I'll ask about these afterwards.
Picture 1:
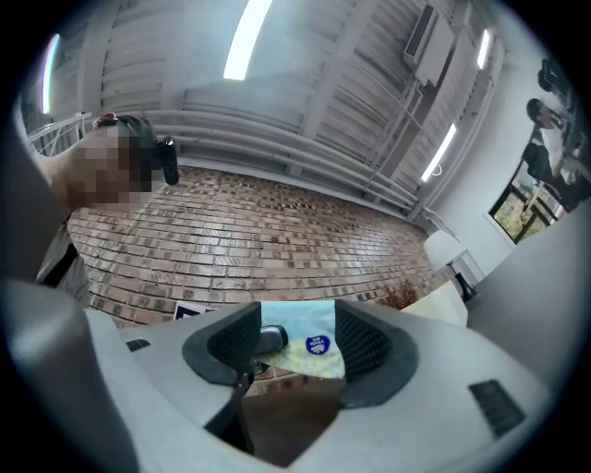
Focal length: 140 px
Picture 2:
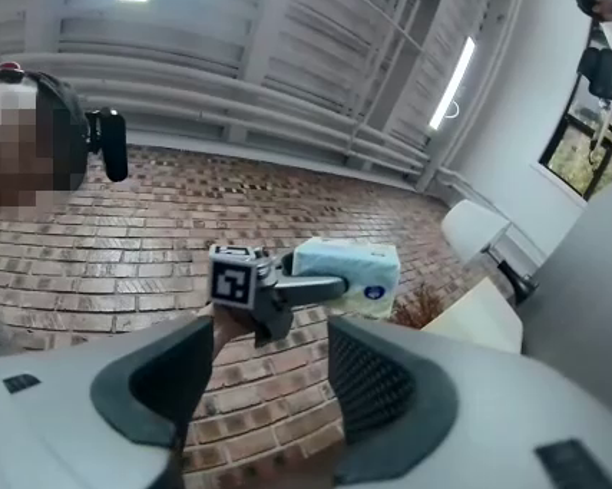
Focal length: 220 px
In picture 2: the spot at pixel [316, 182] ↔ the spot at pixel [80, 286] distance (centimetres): 151
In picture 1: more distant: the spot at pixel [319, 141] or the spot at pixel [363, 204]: spot at pixel [363, 204]
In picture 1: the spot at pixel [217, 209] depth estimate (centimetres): 80
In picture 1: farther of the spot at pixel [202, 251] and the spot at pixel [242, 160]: spot at pixel [242, 160]
